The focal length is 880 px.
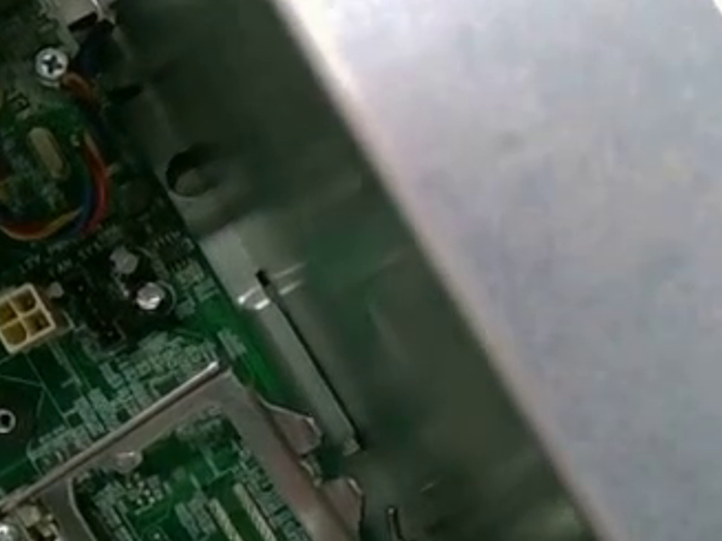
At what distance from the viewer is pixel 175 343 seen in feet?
0.576

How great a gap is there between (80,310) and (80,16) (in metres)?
0.061

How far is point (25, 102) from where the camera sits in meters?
0.176

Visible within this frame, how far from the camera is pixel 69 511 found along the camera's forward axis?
169 mm

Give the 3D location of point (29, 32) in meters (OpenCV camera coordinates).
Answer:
(-0.067, -0.048, 0.178)

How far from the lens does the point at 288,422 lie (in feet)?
0.579

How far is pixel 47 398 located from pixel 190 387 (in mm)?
28

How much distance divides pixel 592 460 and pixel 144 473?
0.147m

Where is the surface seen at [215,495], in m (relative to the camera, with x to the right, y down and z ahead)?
(-0.029, 0.045, 0.174)

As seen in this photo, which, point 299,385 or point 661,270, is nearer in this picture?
point 661,270

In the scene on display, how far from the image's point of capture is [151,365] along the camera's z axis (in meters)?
0.175

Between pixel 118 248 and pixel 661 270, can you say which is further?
pixel 118 248

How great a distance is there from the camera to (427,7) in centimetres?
4.0

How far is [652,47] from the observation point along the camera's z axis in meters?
0.041

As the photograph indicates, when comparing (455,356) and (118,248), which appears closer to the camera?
(455,356)

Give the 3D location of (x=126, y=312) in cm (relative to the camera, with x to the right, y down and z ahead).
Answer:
(-4.6, 0.8, 17.4)

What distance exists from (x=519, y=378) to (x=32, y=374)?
15.1 centimetres

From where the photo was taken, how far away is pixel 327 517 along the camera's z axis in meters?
0.175

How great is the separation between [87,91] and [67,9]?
2.0 cm

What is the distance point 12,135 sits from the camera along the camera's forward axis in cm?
17.5

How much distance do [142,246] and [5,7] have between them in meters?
0.055
